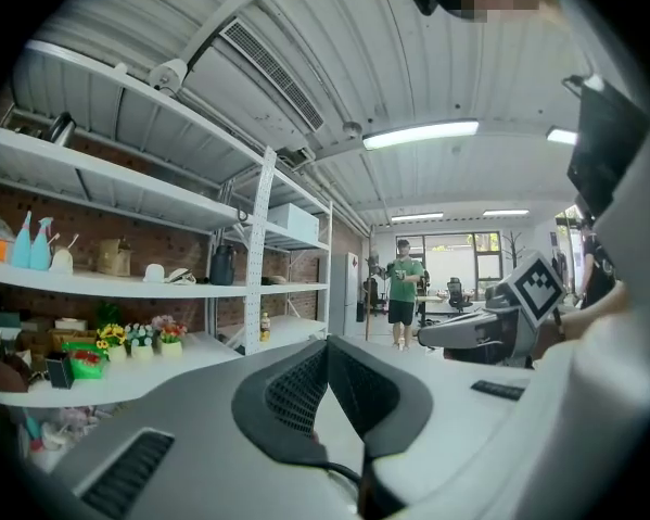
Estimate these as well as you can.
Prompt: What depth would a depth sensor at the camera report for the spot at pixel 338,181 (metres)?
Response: 2.93

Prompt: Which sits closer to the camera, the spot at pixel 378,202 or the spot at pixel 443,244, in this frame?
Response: spot at pixel 378,202

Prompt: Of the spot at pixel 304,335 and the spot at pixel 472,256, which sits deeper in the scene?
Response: spot at pixel 472,256

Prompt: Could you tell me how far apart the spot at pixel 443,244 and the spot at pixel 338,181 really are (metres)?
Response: 4.16

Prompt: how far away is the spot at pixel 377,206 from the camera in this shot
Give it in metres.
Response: 3.62

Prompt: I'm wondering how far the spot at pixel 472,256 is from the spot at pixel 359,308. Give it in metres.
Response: 4.09

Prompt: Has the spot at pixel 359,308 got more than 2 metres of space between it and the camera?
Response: Yes

